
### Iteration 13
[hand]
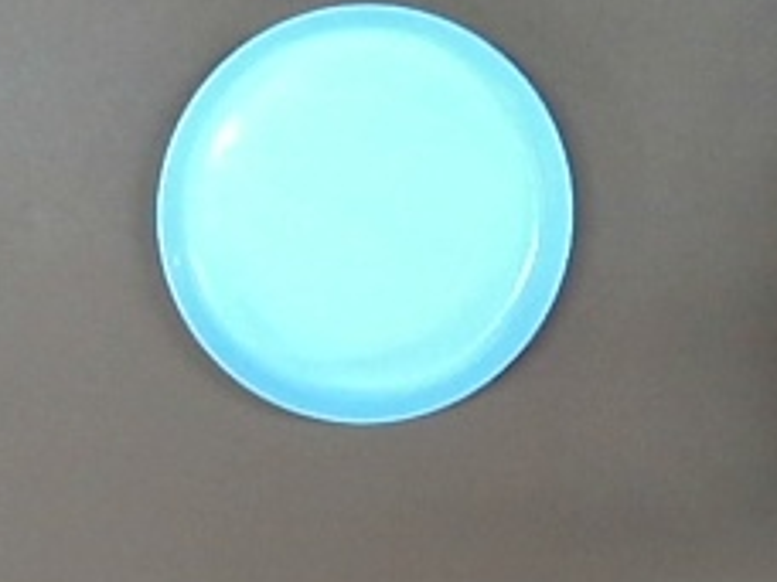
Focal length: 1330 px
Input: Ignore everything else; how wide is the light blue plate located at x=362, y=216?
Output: about 0.187 m

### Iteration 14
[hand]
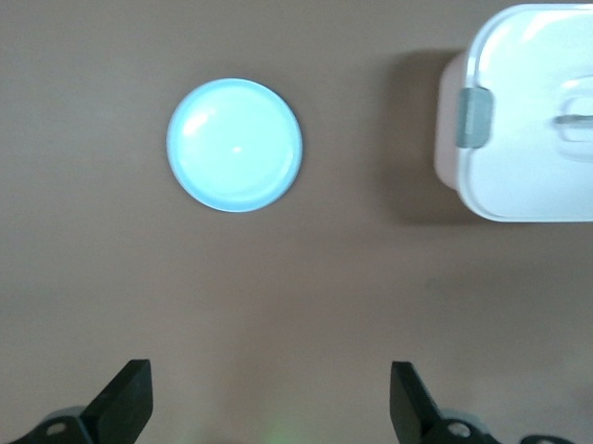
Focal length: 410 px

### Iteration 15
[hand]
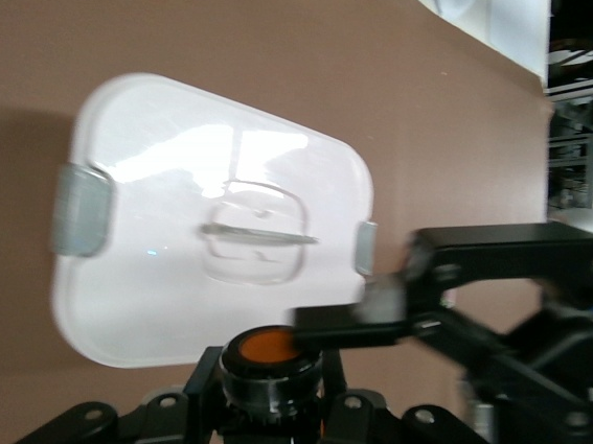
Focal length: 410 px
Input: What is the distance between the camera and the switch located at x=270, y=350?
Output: about 0.131 m
